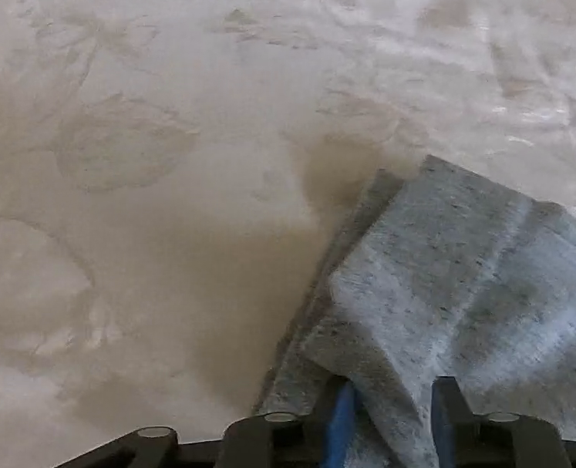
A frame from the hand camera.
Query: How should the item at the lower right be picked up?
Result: Pinch a raised fold of it gently and lift slowly so it doesn't snag or slip.
Query: Quick one: pixel (92, 394) or the wide cream floral-patterned bedspread near (106, 69), which is farther out from the camera?
Result: The wide cream floral-patterned bedspread near (106, 69)
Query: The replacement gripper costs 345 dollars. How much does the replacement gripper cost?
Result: The replacement gripper costs 345 dollars.
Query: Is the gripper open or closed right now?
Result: It looks open.
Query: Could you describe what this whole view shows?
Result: A grey piece of fabric, folded and creased, lies on a pale cream surface with a subtle raised pattern. The dark tips of a gripper reach in along the bottom edge, close to the fabric.
Query: Pixel (95, 362) is how far from the camera?
Result: 16.4 cm
